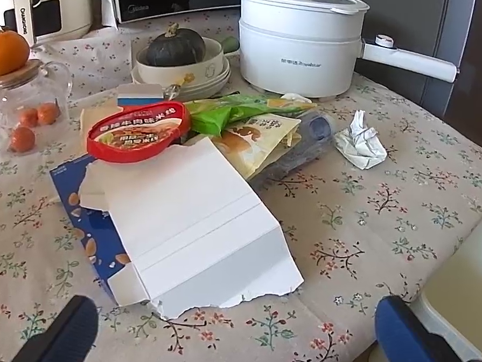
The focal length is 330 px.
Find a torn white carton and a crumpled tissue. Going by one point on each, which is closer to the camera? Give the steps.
Torn white carton: pixel (194, 233), depth ≈ 27.9 cm
Crumpled tissue: pixel (361, 142), depth ≈ 39.1 cm
Comparison: 27.9 < 39.1
Answer: torn white carton
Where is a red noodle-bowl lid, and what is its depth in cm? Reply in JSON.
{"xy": [140, 130], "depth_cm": 33.6}
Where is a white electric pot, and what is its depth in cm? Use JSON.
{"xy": [299, 45], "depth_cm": 46.6}
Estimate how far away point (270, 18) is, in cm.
45.5
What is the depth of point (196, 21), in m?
0.626
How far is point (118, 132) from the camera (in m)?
0.330
